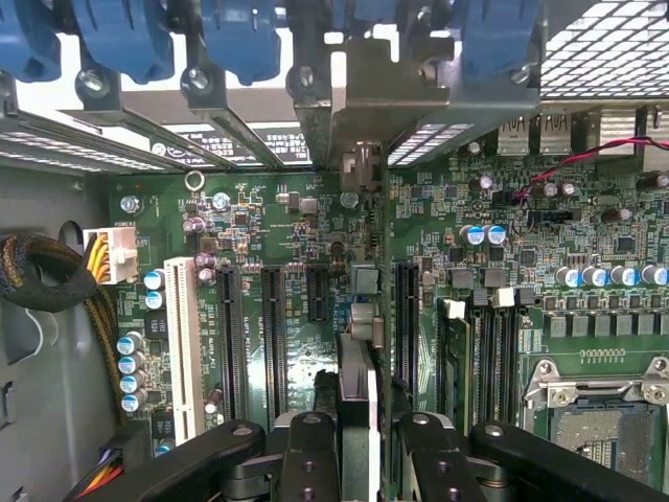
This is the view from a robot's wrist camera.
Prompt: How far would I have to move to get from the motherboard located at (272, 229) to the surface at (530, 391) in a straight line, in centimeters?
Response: The segment joining the motherboard located at (272, 229) and the surface at (530, 391) has a length of 14.5 centimeters.

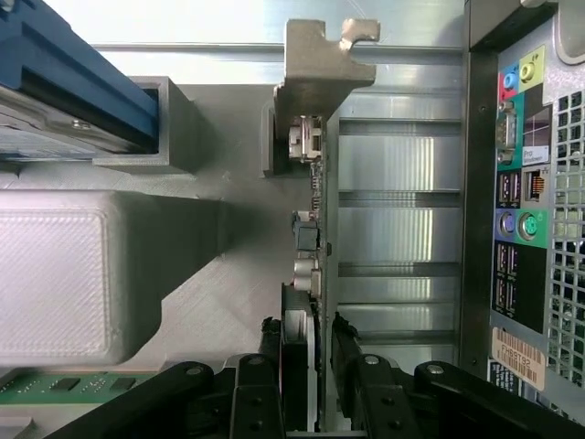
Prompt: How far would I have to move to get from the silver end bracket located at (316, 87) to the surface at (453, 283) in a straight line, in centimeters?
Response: The segment joining the silver end bracket located at (316, 87) and the surface at (453, 283) has a length of 16.3 centimeters.

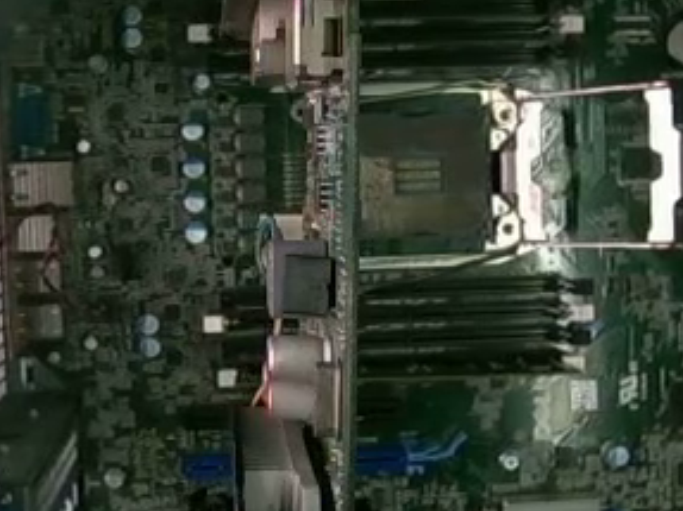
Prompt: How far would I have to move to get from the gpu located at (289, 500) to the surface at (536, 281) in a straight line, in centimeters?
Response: The segment joining the gpu located at (289, 500) and the surface at (536, 281) has a length of 27.8 centimeters.

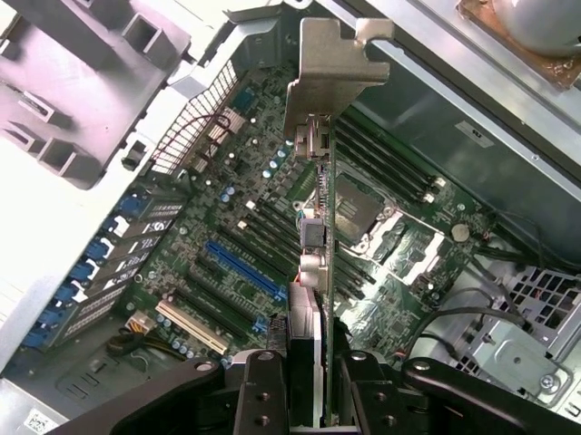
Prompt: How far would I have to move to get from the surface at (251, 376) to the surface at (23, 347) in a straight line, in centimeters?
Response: The segment joining the surface at (251, 376) and the surface at (23, 347) has a length of 26.0 centimeters.

